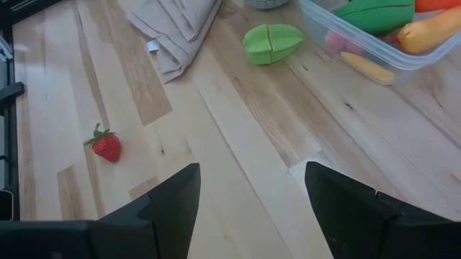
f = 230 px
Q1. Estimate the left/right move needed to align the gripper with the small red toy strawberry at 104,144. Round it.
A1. Left: 7 in.

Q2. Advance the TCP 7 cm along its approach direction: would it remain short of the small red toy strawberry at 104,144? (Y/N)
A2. Y.

